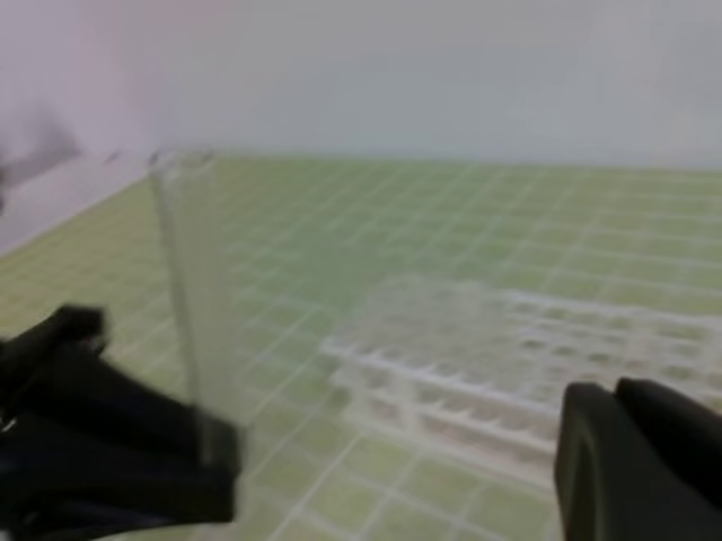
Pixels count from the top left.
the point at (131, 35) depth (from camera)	1075 mm
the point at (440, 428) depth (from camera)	448 mm
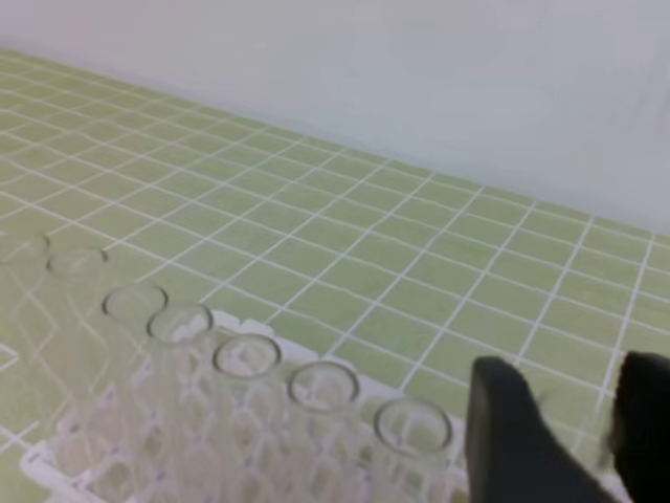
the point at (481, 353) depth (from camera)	373 mm
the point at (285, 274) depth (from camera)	428 mm
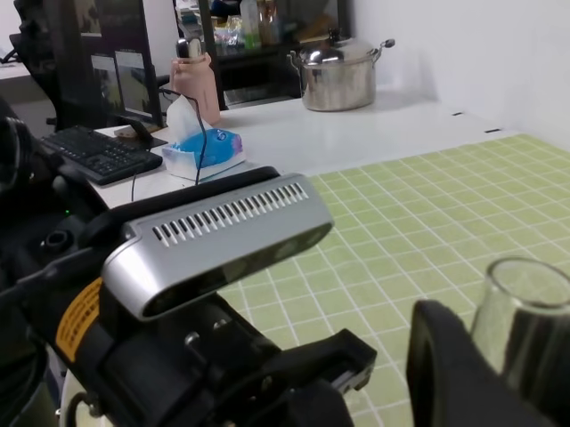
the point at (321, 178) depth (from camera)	951 mm
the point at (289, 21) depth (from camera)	1824 mm
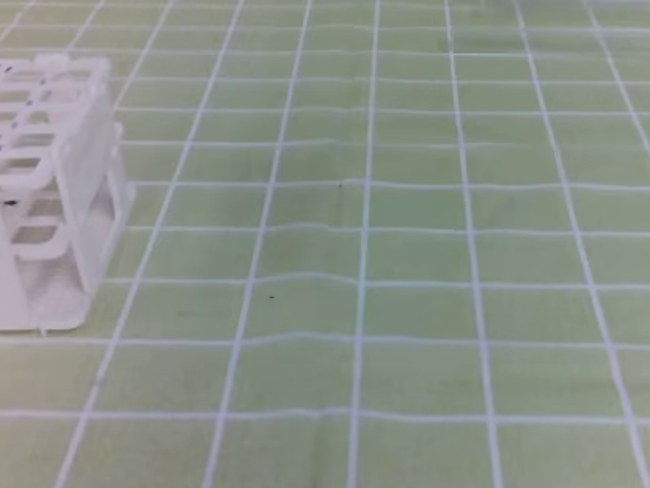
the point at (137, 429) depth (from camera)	325 mm
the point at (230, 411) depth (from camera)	331 mm
